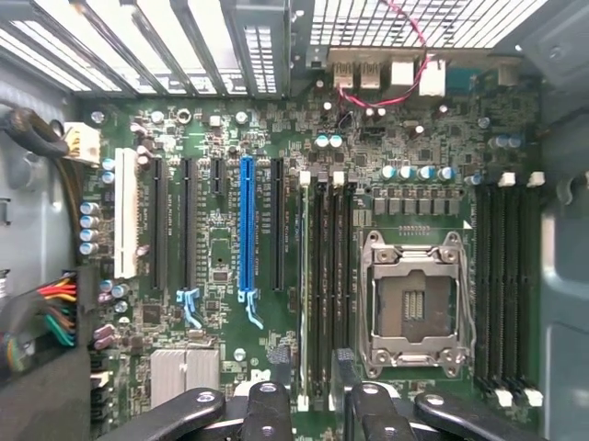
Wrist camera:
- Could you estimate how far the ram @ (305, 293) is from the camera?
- Along the camera's viewing axis, the ram @ (305, 293) is 23.2 cm out.
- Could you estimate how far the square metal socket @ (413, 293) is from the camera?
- Along the camera's viewing axis, the square metal socket @ (413, 293) is 25.3 cm out.
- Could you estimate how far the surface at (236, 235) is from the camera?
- Along the camera's viewing axis, the surface at (236, 235) is 25.3 cm out.
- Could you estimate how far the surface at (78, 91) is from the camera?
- Along the camera's viewing axis, the surface at (78, 91) is 24.0 cm out.
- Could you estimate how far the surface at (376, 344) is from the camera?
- Along the camera's viewing axis, the surface at (376, 344) is 24.9 cm out.
